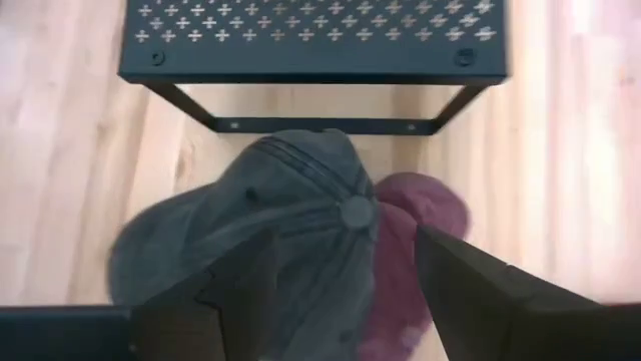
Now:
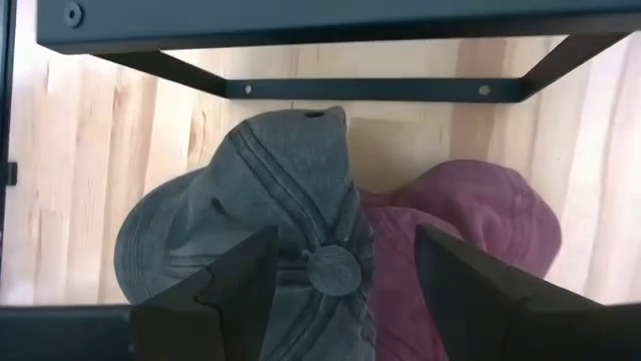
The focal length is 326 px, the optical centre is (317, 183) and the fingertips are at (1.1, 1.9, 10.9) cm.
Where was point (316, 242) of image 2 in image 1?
[343, 196]
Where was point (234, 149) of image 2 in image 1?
[265, 153]
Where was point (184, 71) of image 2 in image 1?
[190, 106]
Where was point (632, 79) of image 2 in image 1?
[494, 120]
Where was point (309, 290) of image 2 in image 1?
[339, 229]
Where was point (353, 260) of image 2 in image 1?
[368, 204]
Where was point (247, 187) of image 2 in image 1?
[281, 174]
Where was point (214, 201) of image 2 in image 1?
[249, 189]
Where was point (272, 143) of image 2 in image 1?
[302, 145]
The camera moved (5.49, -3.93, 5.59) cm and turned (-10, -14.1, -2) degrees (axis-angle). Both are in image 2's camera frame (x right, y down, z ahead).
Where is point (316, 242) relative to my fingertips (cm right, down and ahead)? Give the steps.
Same point in image 1: (343, 196)
Lens distortion: small
Corrected for the turn = (343, 196) rotated by (10, 14.1, 2) degrees = (428, 140)
Shift in x = 428 - 316 = 112 px
Pixels from centre = 428 - 317 = 111 px
Depth = (focal length * move right - pixels from centre * move ahead) / shift = (326 * 5.49 - 111 * 5.59) / 112 = (1789.74 - 620.49) / 112 = 1169.25 / 112 = 10.4 cm
Right of the camera = (x - centre x) * depth / focal length = (316 - 317) * 10.4 / 326 = 0.0 cm
Down from the camera = (y - centre y) * depth / focal length = (242 - 183) * 10.4 / 326 = 1.9 cm
From the fingertips = (right, down, depth) - fingertips = (0.0, 1.9, 10.4) - (1.1, 1.9, 10.9) = (-1.1, 0.0, -0.5) cm
Is that point where the fingertips would close? yes
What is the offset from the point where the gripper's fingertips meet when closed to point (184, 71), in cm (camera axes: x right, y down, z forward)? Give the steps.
Same point in image 1: (190, 106)
Lens distortion: small
Corrected for the turn = (190, 106) rotated by (10, 14.1, 2) degrees = (275, 46)
Shift in x = 275 - 184 = 91 px
Pixels from centre = 275 - 317 = -42 px
Depth = (focal length * move right - pixels from centre * move ahead) / shift = (326 * 5.49 - (-42) * 5.59) / 91 = (1789.74 - (-234.78)) / 91 = 2024.52 / 91 = 22.2 cm
Right of the camera = (x - centre x) * depth / focal length = (184 - 317) * 22.2 / 326 = -9.1 cm
Down from the camera = (y - centre y) * depth / focal length = (71 - 183) * 22.2 / 326 = -7.6 cm
From the fingertips = (right, down, depth) - fingertips = (-9.1, -7.6, 22.2) - (1.1, 1.9, 10.9) = (-10.2, -9.5, 11.3) cm
Is that point where the fingertips would close? no
